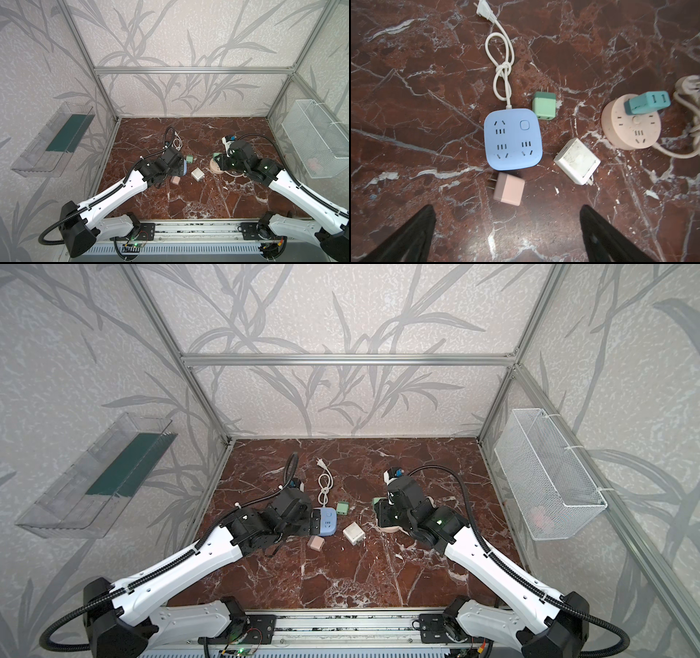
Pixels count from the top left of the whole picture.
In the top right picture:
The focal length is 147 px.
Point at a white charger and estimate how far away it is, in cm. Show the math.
Pixel: (576, 161)
Edges: (565, 174), (589, 149)
Size in pixels = sqrt((589 - 565)^2 + (174 - 149)^2) = 35 px
Actual size: about 5.7 cm
Distance = focal length * actual size / size in pixels = 147 * 5.7 / 35 = 23.9 cm
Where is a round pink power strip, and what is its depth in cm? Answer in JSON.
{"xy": [631, 132], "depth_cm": 27.5}
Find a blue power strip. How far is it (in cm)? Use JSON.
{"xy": [513, 138], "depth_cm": 25.3}
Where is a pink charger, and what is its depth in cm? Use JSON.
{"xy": [510, 189], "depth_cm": 24.1}
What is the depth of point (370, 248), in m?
0.23
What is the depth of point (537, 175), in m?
0.28
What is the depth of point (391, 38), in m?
0.30
